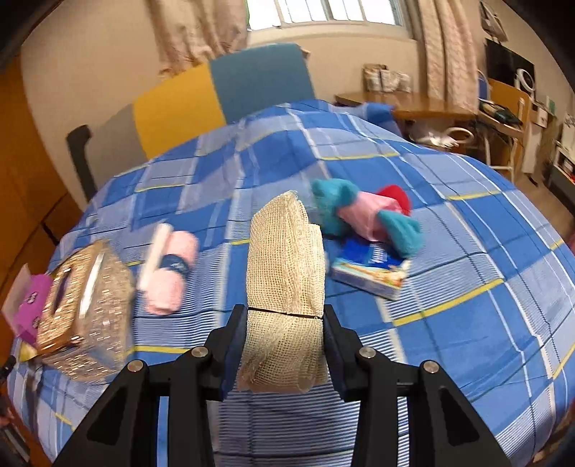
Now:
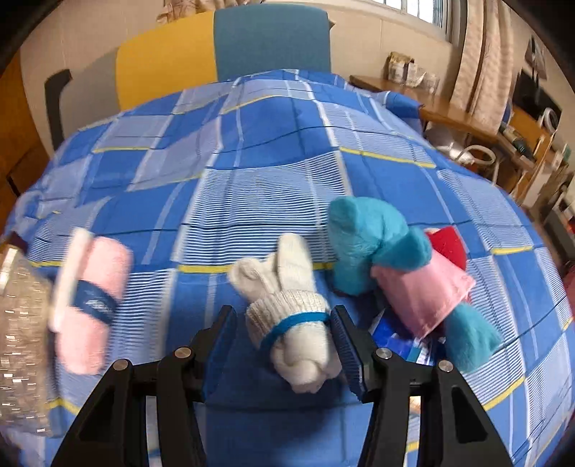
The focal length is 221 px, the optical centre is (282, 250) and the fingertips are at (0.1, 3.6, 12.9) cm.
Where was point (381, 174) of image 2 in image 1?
[353, 168]
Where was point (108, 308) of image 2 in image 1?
[186, 268]
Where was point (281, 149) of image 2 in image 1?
[284, 167]
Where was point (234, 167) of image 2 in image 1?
[254, 185]
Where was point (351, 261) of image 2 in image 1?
[326, 212]
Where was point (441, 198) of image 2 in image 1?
[401, 173]
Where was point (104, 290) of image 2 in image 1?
[182, 258]
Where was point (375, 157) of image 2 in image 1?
[348, 158]
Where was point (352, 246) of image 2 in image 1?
[325, 203]
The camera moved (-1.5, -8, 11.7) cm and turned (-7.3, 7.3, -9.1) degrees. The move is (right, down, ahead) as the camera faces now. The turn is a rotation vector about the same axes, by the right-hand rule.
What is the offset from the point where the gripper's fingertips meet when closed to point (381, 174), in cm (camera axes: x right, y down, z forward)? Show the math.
Same point in image 1: (353, 168)
Lens distortion: significant, but it mostly cancels in the depth
With the camera's turn undone = (353, 168) rotated by (7.3, -7.3, 9.1) degrees = (340, 149)
Parallax in x = 340 - 381 = -41 px
Pixels from centre = 340 - 282 = 58 px
Depth = (focal length * move right - pixels from centre * move ahead) / parallax = (221 * (-1.5) - 58 * 11.7) / (-41) = (-331.5 - 678.6) / (-41) = -1010.1 / (-41) = 24.6 cm
Right of the camera: about 12.5 cm
Down from the camera: about -9.6 cm
Offset = (right, down, depth) - fingertips = (12.5, -9.6, 24.6) - (0.1, 3.6, 12.9) = (12.4, -13.2, 11.7) cm
Between the fingers? no
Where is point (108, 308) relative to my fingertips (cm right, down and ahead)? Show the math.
Same point in image 1: (186, 268)
Lens distortion: too large to triangulate
Estimated depth: about 14.0 cm
Right of the camera: about -14.7 cm
Down from the camera: about 4.8 cm
Offset = (right, down, depth) - fingertips = (-14.7, 4.8, 14.0) - (0.1, 3.6, 12.9) = (-14.8, 1.2, 1.1) cm
Between the fingers? no
